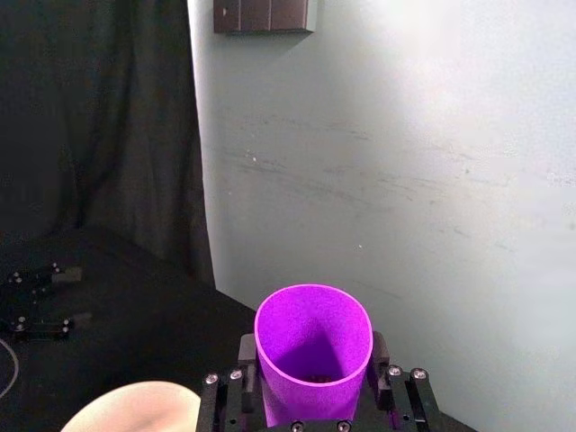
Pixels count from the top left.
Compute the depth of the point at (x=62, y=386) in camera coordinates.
17.9 inches

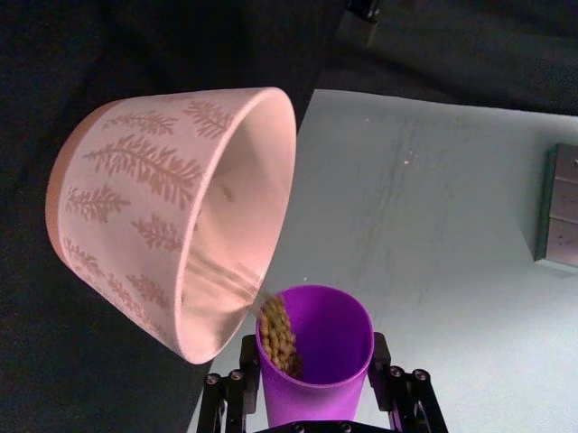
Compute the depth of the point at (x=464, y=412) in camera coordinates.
25.0 inches

